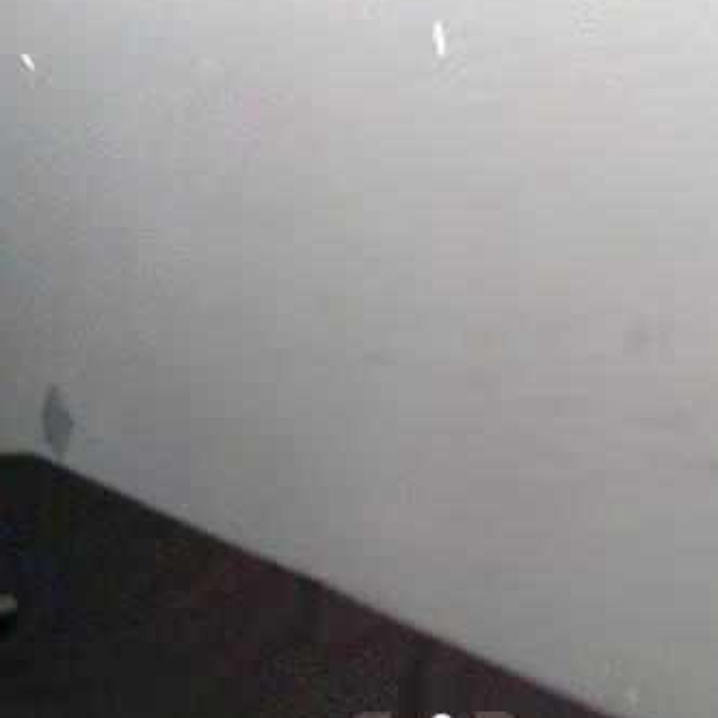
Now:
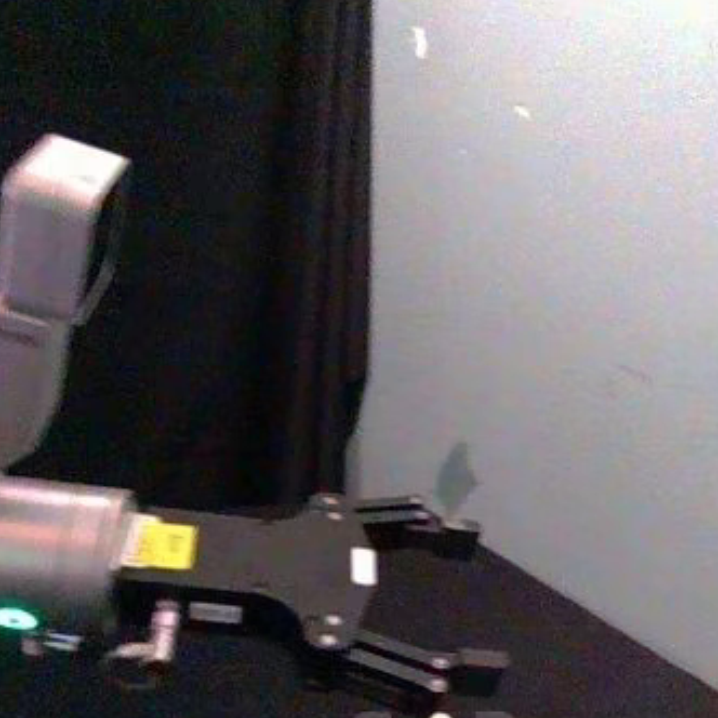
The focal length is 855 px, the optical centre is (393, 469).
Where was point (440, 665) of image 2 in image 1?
out of view
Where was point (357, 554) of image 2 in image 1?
out of view
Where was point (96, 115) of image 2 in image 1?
out of view
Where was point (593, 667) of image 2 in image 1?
[181, 570]
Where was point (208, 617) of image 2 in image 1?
out of view
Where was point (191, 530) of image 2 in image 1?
out of view
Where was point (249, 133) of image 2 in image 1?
out of view
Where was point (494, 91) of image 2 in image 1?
out of view
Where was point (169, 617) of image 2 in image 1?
out of view
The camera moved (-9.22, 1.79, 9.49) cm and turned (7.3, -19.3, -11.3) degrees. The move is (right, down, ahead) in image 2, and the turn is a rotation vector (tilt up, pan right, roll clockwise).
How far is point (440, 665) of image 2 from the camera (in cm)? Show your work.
Match in image 1: out of view, so can't triangulate
Depth by eye: about 30.4 cm
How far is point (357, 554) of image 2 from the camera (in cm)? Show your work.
Match in image 1: out of view, so can't triangulate
Depth by eye: about 34.2 cm
